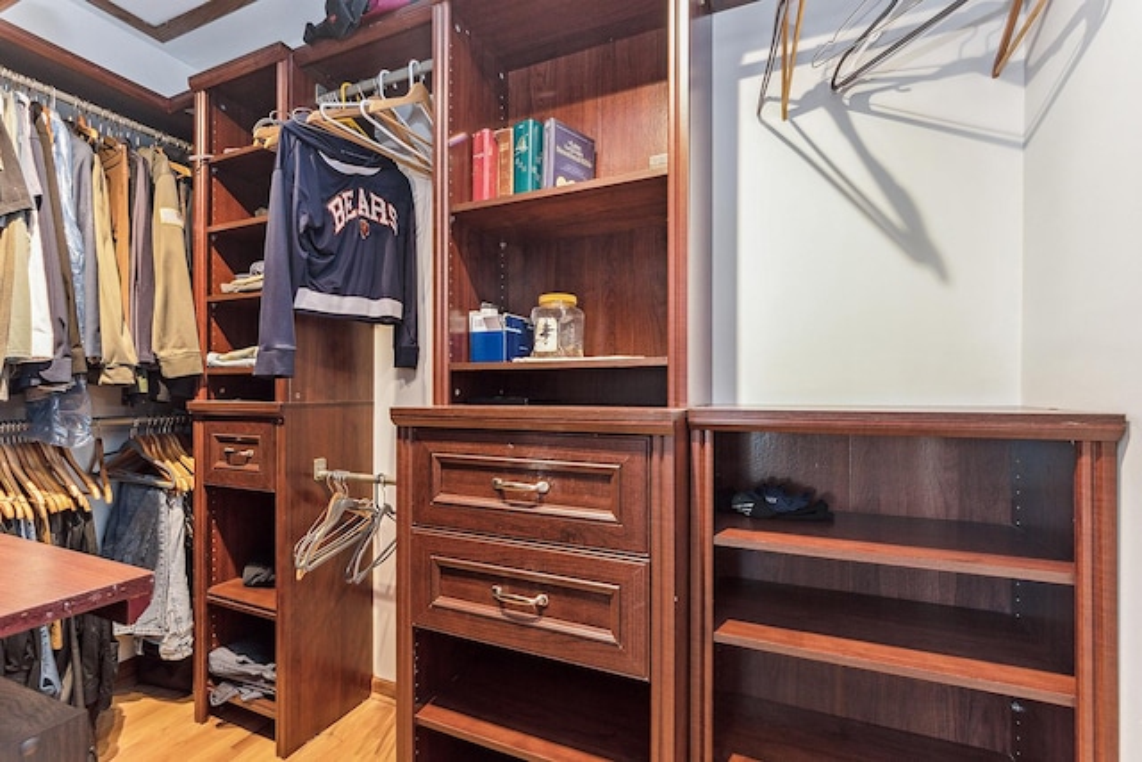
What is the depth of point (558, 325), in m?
1.387
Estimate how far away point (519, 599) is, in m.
1.095
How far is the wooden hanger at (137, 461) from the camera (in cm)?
199.4
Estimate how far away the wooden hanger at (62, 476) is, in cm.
178.0
